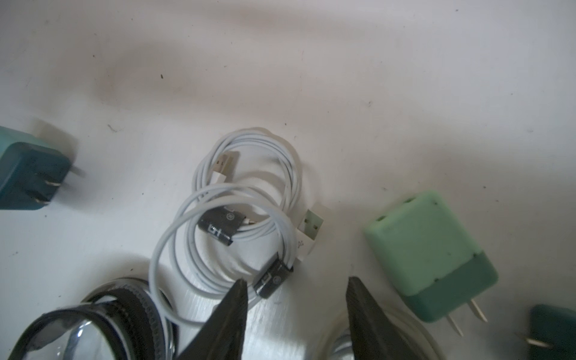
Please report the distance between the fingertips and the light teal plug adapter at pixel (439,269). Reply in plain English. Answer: Right now, the light teal plug adapter at pixel (439,269) is 6.8 centimetres from the gripper tips.
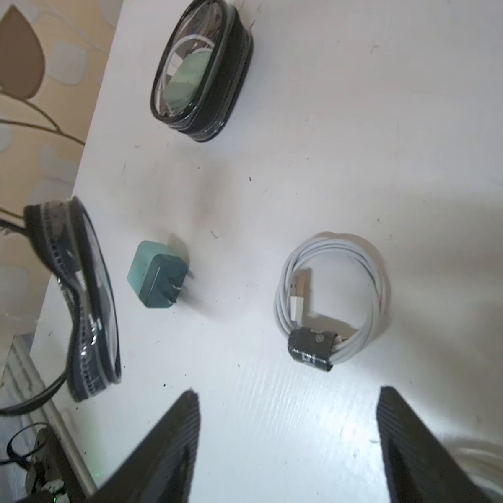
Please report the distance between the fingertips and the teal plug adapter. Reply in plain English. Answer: Right now, the teal plug adapter is 16.9 centimetres from the gripper tips.
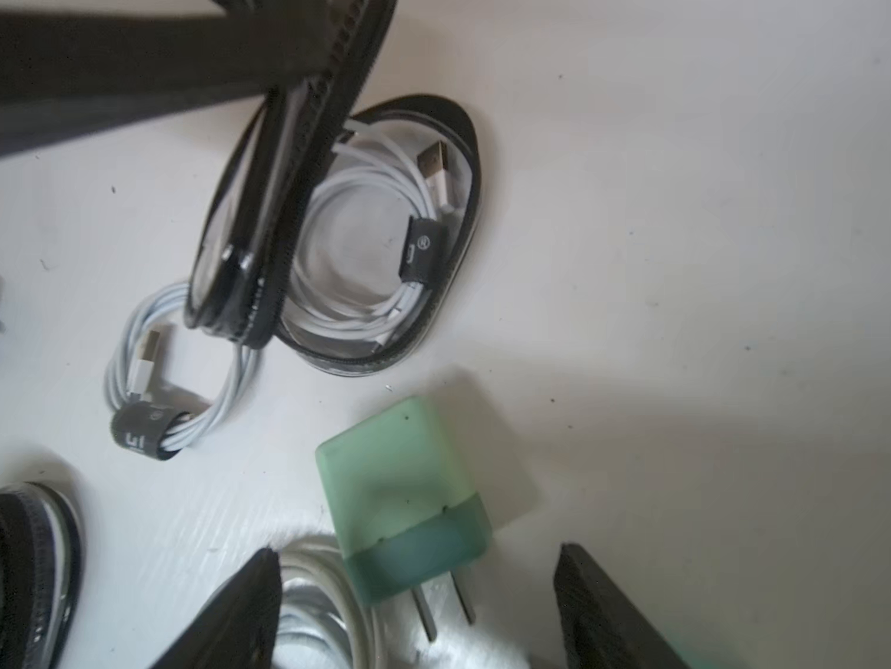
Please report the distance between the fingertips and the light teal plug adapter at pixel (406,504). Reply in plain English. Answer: Right now, the light teal plug adapter at pixel (406,504) is 2.0 centimetres from the gripper tips.
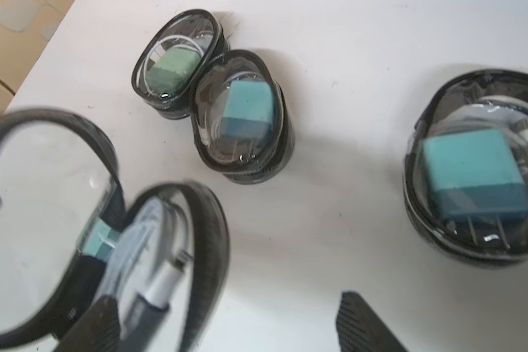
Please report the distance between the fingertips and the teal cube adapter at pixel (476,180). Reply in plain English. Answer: Right now, the teal cube adapter at pixel (476,180) is 15.8 centimetres from the gripper tips.
